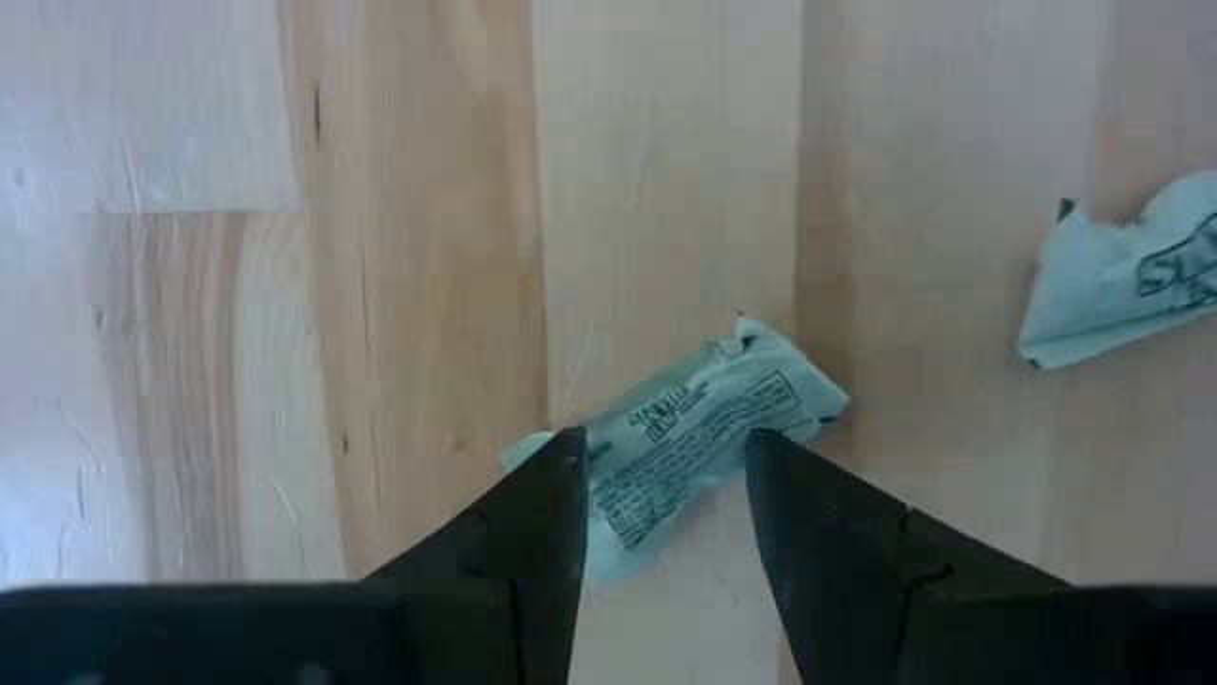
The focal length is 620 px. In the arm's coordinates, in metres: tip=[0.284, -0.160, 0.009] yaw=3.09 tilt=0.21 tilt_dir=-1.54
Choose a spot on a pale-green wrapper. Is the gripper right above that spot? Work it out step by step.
Pale-green wrapper: at (689, 448)
Where the gripper would land: (670, 456)
Gap right in the picture ~ 0.004 m
Gap up in the picture ~ 0.002 m
Picture right, in the arm's axes = (cos(yaw), sin(yaw)) = (cos(3.09), sin(3.09)) = (-0.999, 0.052)
Picture up, in the arm's axes = (-sin(yaw), cos(yaw)) = (-0.052, -0.999)
Move = gap right * picture right + gap up * picture up = 0.004 * (-0.999, 0.052) + 0.002 * (-0.052, -0.999) = (-0.004, -0.002) m
Target = tip + move = (0.284, -0.160) + (-0.004, -0.002) = (0.280, -0.162) m
Distance to move = sqrt((-0.004)**2 + (-0.002)**2) = 0.004 m
Lined up (within 0.02 m)? 0.004 < 0.02, so yes
